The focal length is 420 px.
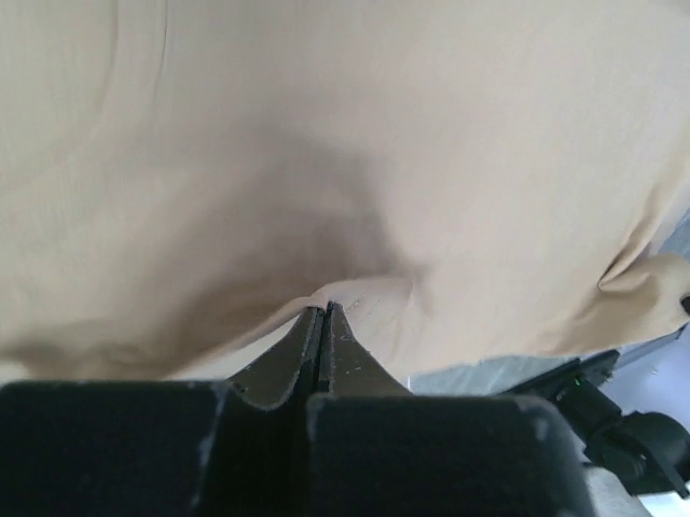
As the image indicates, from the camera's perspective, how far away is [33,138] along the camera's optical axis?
0.542ft

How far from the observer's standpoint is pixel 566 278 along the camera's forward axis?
1.373ft

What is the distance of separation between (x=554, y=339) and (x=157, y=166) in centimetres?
44.6

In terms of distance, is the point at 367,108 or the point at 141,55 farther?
the point at 367,108

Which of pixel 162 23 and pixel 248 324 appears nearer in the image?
pixel 162 23

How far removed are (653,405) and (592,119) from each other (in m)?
0.674

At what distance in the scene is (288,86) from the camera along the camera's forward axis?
0.200 metres

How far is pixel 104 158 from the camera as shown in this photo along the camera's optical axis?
18.0 centimetres

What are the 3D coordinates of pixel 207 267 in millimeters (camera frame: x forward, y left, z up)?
(229, 74, -4)

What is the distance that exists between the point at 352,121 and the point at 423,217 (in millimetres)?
89

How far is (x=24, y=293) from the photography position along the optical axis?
0.636 ft

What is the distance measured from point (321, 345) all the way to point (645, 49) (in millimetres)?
339

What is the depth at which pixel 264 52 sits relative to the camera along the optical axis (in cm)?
18.7

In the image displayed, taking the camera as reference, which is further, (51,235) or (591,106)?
(591,106)

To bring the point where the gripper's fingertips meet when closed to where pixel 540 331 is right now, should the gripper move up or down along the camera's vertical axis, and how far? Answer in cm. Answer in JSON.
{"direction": "down", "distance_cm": 5.8}

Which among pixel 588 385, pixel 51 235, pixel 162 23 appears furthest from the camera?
pixel 588 385

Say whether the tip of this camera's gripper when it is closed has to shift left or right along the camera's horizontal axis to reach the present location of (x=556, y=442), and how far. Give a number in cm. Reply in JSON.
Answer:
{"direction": "right", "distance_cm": 2.2}

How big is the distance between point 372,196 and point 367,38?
86 mm

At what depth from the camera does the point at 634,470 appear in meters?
0.445

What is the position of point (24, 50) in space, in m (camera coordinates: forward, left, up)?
(0.151, 0.115, 0.076)

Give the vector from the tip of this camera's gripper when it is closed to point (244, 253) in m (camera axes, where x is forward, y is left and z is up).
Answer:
(0.085, 0.049, 0.022)

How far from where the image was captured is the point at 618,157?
0.350m

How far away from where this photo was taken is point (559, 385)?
0.530 metres

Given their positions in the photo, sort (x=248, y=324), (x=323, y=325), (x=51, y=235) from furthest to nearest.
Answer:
(x=248, y=324) → (x=51, y=235) → (x=323, y=325)

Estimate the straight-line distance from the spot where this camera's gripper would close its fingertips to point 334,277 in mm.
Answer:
126

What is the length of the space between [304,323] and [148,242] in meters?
0.126

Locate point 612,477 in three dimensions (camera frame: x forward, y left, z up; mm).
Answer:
(478, -309, -248)
